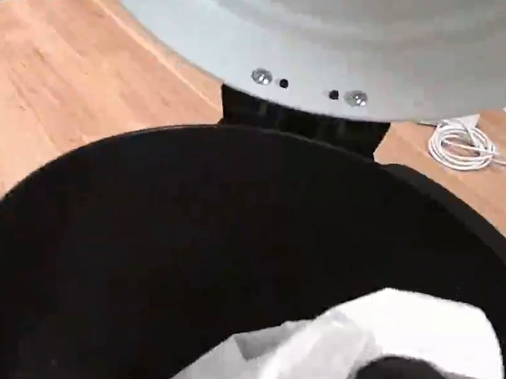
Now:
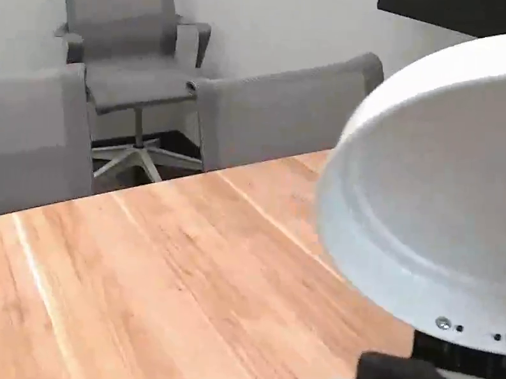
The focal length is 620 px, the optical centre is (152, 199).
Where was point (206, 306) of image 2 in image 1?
[50, 126]
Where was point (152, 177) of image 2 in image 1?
hidden
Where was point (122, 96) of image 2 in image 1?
out of view
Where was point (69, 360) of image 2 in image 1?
out of view
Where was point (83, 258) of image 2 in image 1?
out of view
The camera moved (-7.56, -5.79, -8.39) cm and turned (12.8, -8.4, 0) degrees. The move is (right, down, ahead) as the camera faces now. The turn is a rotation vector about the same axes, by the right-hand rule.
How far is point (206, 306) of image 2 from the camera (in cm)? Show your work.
In image 1: (50, 126)
Lens distortion: small
Corrected for the turn = (50, 126) rotated by (-12.8, 8.4, 0) degrees = (142, 265)
Shift in x = 142 - 206 = -64 px
Pixels from centre = 142 - 152 = -10 px
Depth = (focal length · move right - pixels from centre · move ahead) / shift = (620 · (-7.56) - (-10) · (-8.39)) / (-64) = (-4687.2 - 83.9) / (-64) = -4771.1 / (-64) = 74.5 cm
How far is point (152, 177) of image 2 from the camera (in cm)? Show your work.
In image 1: hidden, so can't triangulate
Estimated depth ≈ 256.0 cm
